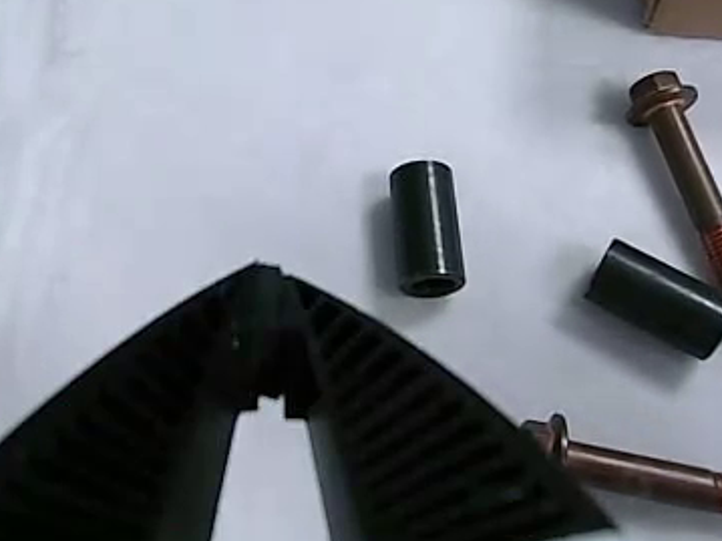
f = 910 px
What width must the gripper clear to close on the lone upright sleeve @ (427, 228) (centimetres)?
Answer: I'd say 1.8 cm.
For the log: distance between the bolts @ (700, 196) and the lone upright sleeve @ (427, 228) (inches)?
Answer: That's roughly 3.0 in.
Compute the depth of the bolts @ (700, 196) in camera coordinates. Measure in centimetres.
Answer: I'd say 25.1 cm.
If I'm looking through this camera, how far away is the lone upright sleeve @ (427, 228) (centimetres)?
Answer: 24.7 cm from the camera.
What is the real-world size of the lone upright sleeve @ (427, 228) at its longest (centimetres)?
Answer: Best guess, 3.8 cm.
